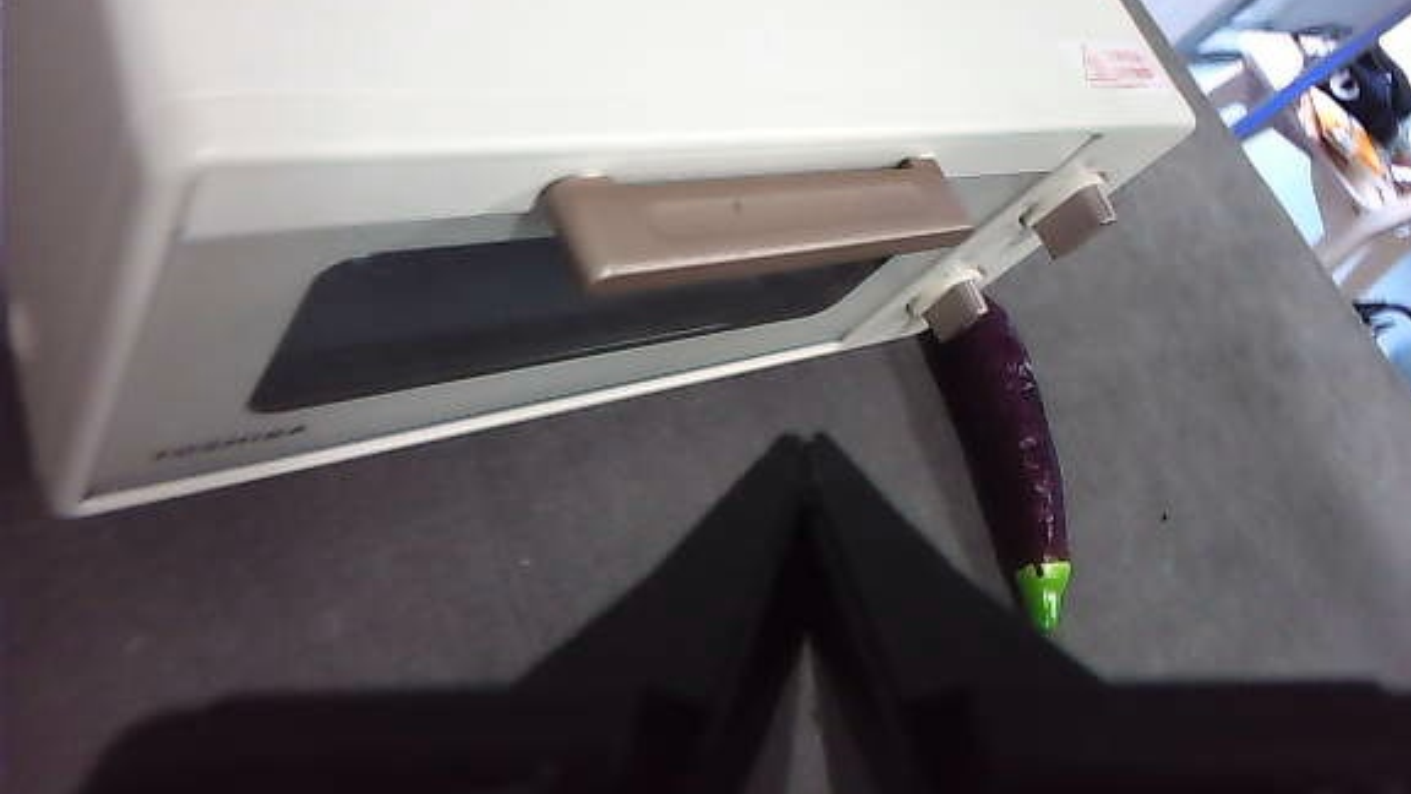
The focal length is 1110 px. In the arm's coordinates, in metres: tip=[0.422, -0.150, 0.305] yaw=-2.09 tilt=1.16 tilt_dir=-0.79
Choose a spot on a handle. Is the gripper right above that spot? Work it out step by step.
Handle: at (689, 231)
Going straight down, the gripper lands at: (545, 731)
Gap right in the picture ≈ 0.019 m
Gap up in the picture ≈ 0.119 m
Picture right, in the arm's axes = (cos(yaw), sin(yaw)) = (cos(-2.09), sin(-2.09)) = (-0.496, -0.868)
Picture up, in the arm's axes = (-sin(yaw), cos(yaw)) = (0.868, -0.496)
Move = gap right · picture right + gap up · picture up = 0.019 · (-0.496, -0.868) + 0.119 · (0.868, -0.496) = (0.094, -0.076) m
New position = tip + move = (0.422, -0.150) + (0.094, -0.076) = (0.516, -0.226) m
Distance to move = √(0.094² + (-0.076)²) = 0.121 m
Lined up (within 0.02 m)? 0.121 ≥ 0.02, so no
